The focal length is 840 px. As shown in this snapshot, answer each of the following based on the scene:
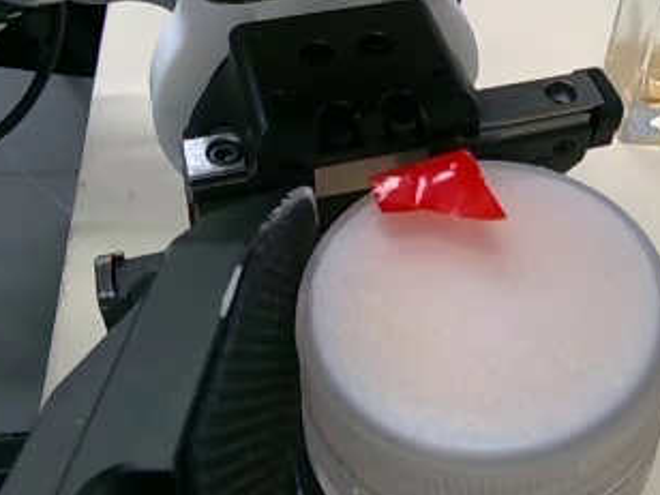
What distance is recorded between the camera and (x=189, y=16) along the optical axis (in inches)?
5.15

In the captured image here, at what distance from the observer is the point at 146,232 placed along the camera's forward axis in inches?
13.49

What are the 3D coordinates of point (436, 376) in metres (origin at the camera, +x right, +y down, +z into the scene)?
(0.010, 0.012, 0.082)

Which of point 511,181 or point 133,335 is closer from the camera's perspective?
point 133,335

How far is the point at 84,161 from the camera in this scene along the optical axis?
1.202 ft

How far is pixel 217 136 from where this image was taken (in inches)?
5.09

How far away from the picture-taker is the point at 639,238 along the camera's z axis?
9.0 cm

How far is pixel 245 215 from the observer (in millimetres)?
92

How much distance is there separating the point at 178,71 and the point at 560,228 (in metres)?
0.074

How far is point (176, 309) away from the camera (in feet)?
0.243

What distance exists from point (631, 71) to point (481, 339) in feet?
1.112

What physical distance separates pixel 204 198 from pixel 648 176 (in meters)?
0.301

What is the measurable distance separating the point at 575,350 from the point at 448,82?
2.18 inches

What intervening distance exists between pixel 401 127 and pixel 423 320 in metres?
0.043

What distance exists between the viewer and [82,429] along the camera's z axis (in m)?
0.064

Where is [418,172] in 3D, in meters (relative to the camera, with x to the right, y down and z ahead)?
(0.010, -0.009, 0.099)

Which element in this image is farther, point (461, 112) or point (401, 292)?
point (461, 112)

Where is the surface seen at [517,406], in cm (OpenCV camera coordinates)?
(1.8, 1.5, 8.0)

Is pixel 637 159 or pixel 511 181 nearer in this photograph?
pixel 511 181

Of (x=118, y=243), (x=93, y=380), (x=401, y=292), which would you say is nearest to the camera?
(x=93, y=380)

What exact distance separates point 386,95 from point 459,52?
0.026 metres

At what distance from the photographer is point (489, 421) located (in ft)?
0.259

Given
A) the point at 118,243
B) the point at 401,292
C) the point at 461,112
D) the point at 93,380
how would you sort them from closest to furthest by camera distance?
the point at 93,380 → the point at 401,292 → the point at 461,112 → the point at 118,243
